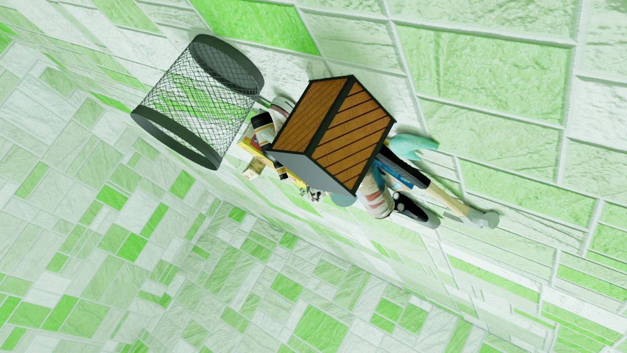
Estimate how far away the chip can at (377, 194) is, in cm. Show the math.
Edge pixels: (366, 172), (388, 216)
Physical span across the view: about 11.7 cm
Span in pixels = sqrt((388 - 366)^2 + (216 - 172)^2) = 49 px
Focal length: about 450 px
Distance = focal length * physical span / span in pixels = 450 * 11.7 / 49 = 107.4 cm
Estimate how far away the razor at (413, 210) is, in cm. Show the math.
Edge pixels: (393, 200), (440, 222)
Physical span across the view: about 14.2 cm
Span in pixels = sqrt((440 - 393)^2 + (222 - 200)^2) = 52 px
Distance = focal length * physical span / span in pixels = 450 * 14.2 / 52 = 122.9 cm
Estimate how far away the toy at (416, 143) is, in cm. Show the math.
Edge pixels: (389, 139), (437, 149)
Physical span across the view: about 9.8 cm
Span in pixels = sqrt((437 - 389)^2 + (149 - 139)^2) = 49 px
Distance = focal length * physical span / span in pixels = 450 * 9.8 / 49 = 90.0 cm
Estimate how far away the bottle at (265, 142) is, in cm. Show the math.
Edge pixels: (259, 113), (282, 179)
Physical span across the view: about 18.5 cm
Span in pixels = sqrt((282 - 259)^2 + (179 - 113)^2) = 70 px
Distance = focal length * physical span / span in pixels = 450 * 18.5 / 70 = 118.9 cm
